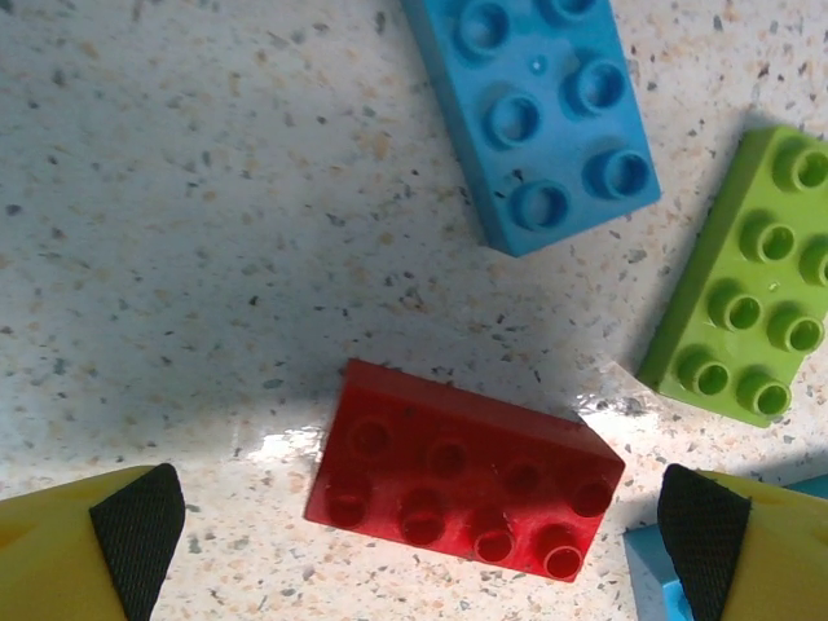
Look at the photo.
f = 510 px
- Should the end effector go left or right so it's aligned with the green brick at (757, 277)? Answer in a sentence.
- Compared with the jaws, the green brick at (757, 277) is off to the right.
- Should the end effector go left or right so it's aligned with the blue brick at (544, 109)? Answer in a sentence.
- Compared with the jaws, the blue brick at (544, 109) is off to the right.
- does the gripper's pointing line pass within 0.02m of the red lego
Write 1 for yes and 0 for no.
- 1
